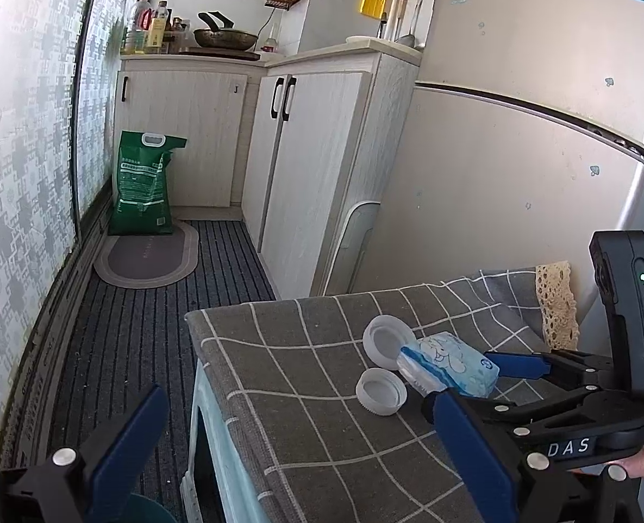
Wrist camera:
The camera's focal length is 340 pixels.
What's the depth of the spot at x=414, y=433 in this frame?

17.0 centimetres

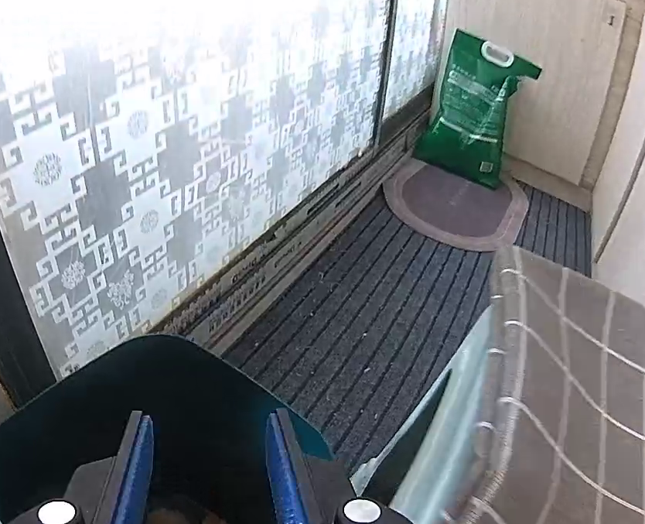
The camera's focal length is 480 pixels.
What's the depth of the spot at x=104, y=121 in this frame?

38.0 centimetres

